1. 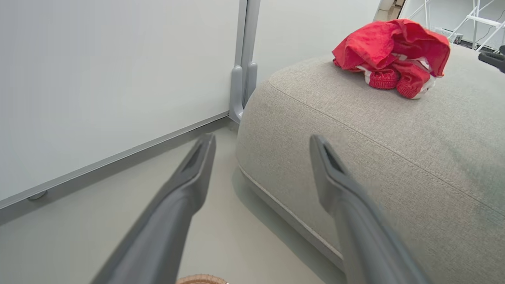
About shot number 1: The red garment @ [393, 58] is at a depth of 38 centimeters.
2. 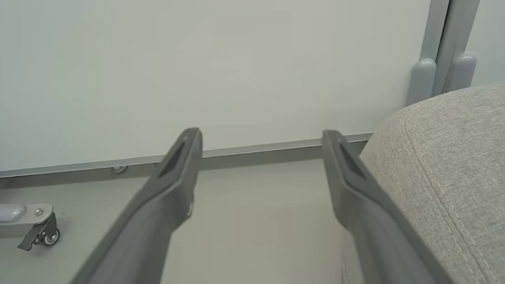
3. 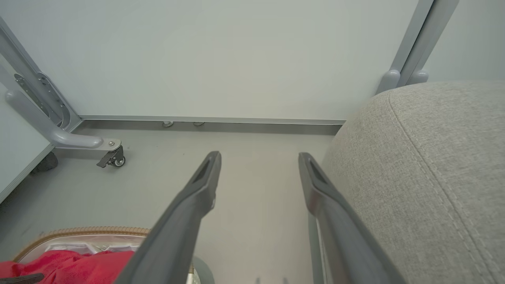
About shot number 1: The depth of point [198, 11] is 54 centimeters.
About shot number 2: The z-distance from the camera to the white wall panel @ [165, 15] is 45 centimeters.
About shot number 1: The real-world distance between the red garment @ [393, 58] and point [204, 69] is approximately 45 centimeters.
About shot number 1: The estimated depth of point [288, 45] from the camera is 85 centimeters.
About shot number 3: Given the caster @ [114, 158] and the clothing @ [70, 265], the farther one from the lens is the caster.
